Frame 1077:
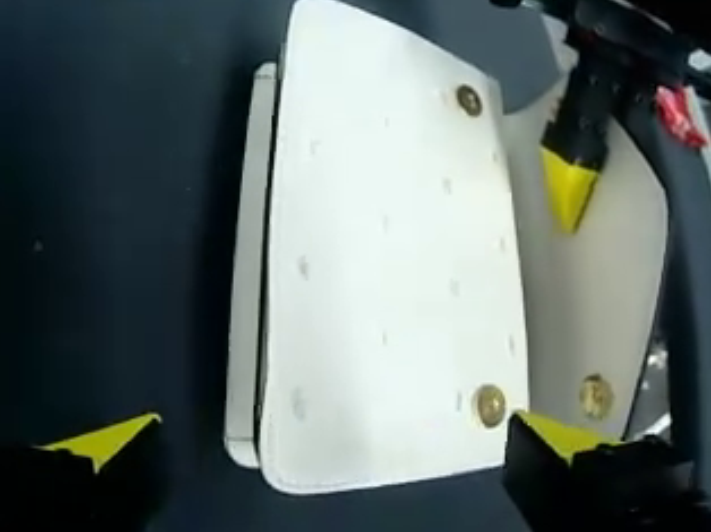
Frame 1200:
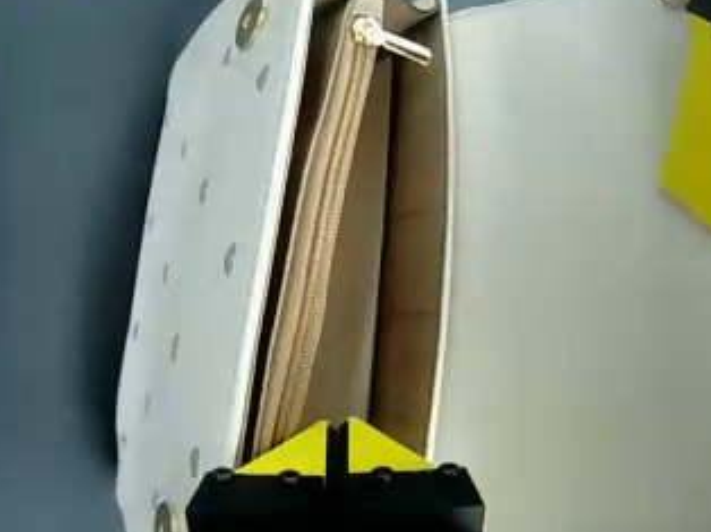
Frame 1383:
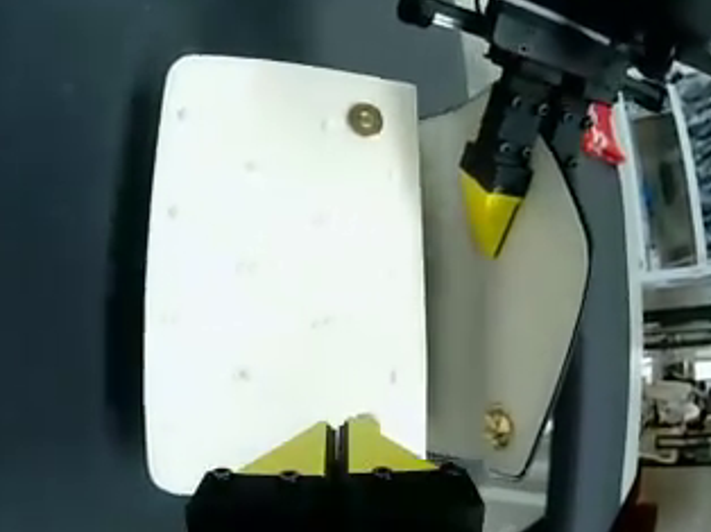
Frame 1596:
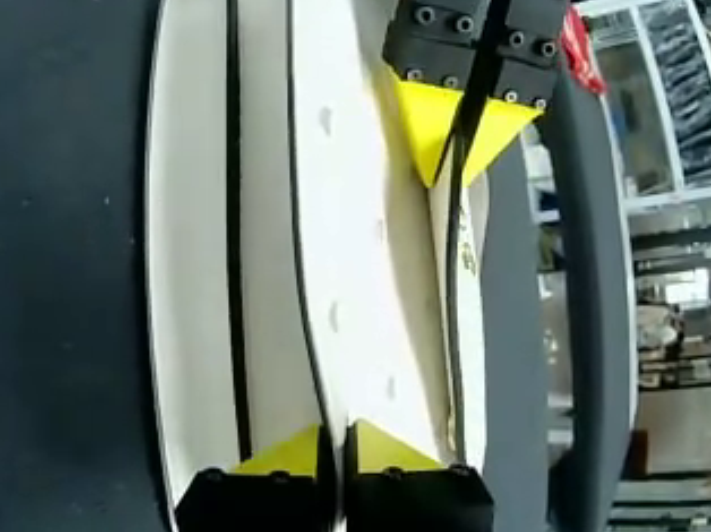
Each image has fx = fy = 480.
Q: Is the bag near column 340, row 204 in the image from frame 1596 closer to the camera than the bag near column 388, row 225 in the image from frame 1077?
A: yep
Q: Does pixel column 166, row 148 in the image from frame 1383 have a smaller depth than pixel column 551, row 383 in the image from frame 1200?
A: nope
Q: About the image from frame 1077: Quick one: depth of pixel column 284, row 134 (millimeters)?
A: 163 mm
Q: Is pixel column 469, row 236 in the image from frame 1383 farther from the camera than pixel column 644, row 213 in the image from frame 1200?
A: yep
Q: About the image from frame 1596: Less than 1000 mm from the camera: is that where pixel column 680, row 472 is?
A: nope
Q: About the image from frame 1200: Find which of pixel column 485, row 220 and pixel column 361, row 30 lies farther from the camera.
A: pixel column 485, row 220
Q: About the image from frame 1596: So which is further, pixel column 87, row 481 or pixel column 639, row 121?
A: pixel column 639, row 121
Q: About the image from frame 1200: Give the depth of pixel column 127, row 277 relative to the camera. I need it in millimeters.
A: 192 mm
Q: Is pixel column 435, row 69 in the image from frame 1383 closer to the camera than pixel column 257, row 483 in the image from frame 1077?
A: nope
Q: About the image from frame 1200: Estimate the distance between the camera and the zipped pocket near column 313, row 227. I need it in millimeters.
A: 104 mm
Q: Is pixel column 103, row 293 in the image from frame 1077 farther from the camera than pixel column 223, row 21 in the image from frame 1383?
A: nope
